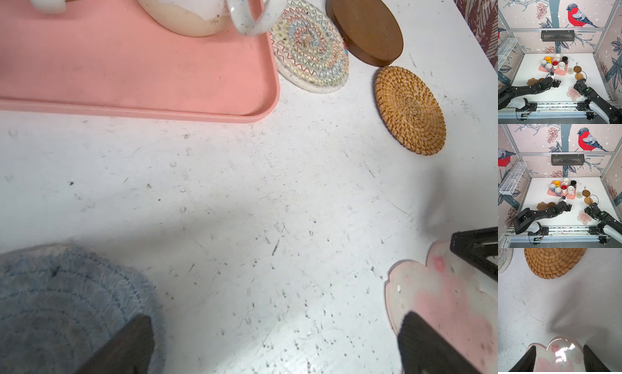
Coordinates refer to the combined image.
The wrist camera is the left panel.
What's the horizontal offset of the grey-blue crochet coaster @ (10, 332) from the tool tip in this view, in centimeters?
11.5 cm left

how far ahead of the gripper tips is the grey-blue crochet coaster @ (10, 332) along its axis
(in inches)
0.7 in

